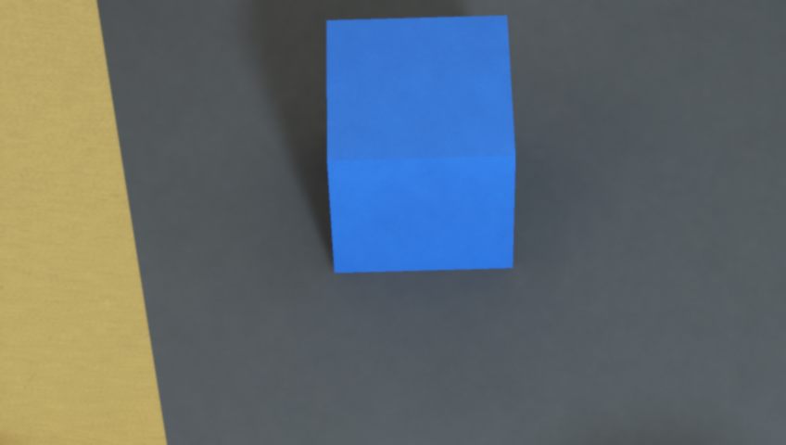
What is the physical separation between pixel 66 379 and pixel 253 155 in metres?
1.102

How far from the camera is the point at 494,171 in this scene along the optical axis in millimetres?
616

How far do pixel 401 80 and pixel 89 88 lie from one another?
1.299 m

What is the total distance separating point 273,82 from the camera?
68.4 cm

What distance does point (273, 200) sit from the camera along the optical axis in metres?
0.660

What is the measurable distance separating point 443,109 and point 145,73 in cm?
10.2

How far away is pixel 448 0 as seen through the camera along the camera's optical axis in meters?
0.700

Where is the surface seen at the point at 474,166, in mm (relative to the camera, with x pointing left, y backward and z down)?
(-19, -614, -13)

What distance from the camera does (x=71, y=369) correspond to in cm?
175.4

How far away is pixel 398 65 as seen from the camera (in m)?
0.629

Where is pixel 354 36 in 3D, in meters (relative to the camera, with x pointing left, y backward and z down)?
(0.009, -0.635, -0.045)

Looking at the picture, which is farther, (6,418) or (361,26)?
(6,418)

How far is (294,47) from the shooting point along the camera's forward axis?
691 millimetres

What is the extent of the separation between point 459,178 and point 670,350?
67mm

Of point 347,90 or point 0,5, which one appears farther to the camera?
point 0,5

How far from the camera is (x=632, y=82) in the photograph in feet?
2.236

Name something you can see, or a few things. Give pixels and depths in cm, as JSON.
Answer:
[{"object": "cube", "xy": [420, 144], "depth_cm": 61.4}]

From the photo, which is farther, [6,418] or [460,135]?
[6,418]
